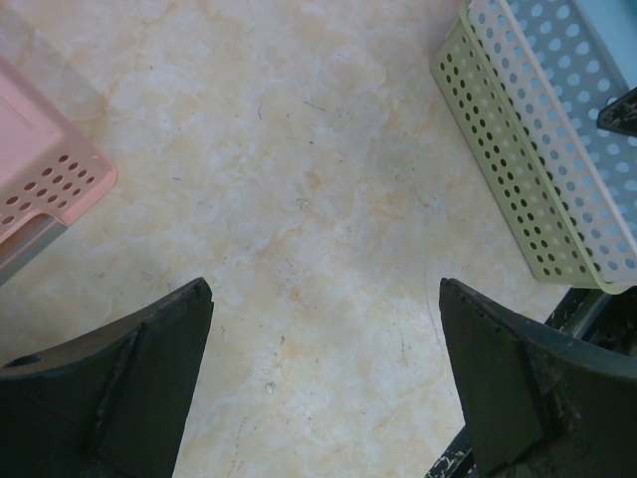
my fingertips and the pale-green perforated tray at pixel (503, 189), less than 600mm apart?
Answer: Yes
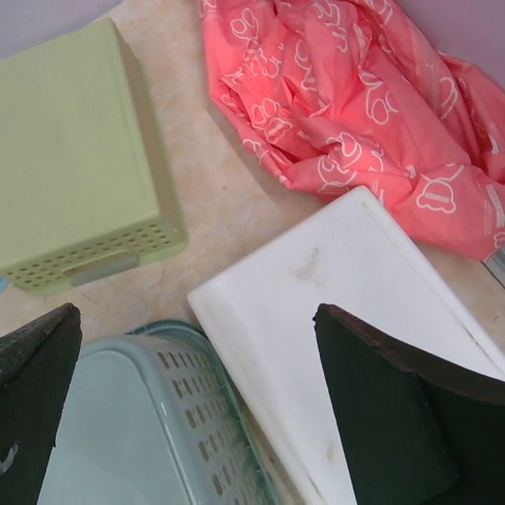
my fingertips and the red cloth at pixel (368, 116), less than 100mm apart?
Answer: No
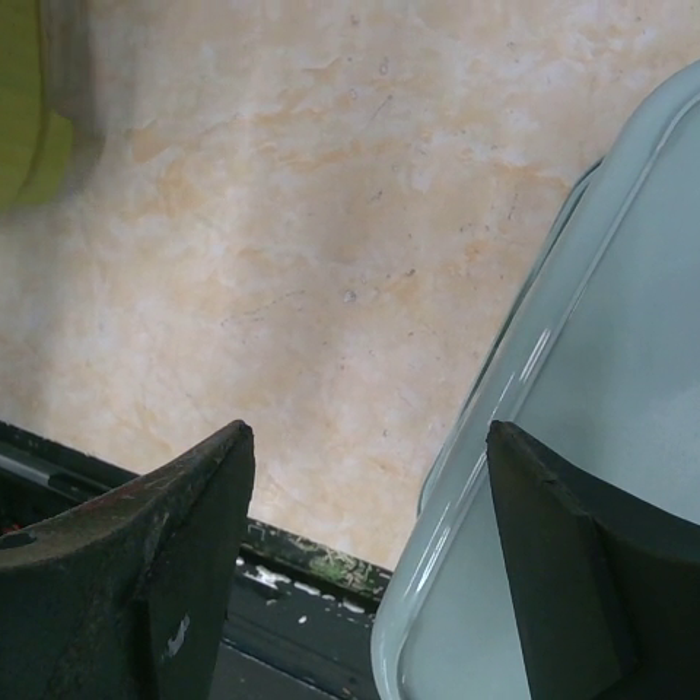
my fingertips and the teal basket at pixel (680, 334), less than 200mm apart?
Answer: Yes
